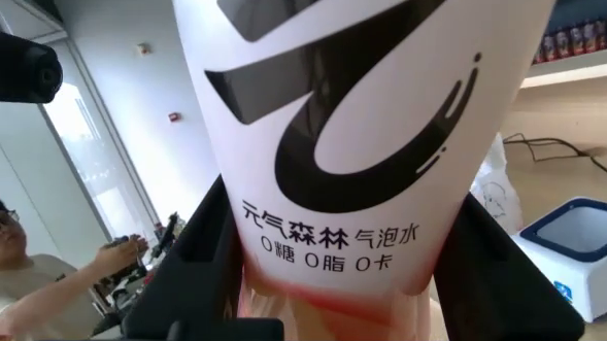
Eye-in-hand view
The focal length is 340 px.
For the surface at column 526, row 239 and the surface at column 383, row 56, whose distance to the camera is larger?
Answer:
My answer is the surface at column 526, row 239.
Which sits further from the lens, the surface at column 572, row 126 or the bottle at column 341, row 141?
Answer:
The surface at column 572, row 126 is farther.
What's the straight distance from the surface at column 383, row 56 over to the bottle at column 341, row 141?
Answer:
1.5 centimetres
Which is at a greater distance from the camera, the surface at column 555, row 233 or the surface at column 372, row 296?
Answer:
The more distant is the surface at column 555, row 233.
What's the distance from my viewpoint to the surface at column 407, row 296?
Answer:
That's 8.5 centimetres.
What distance separates the surface at column 584, row 232 from the camera?
Answer:
Estimated at 33.5 centimetres.
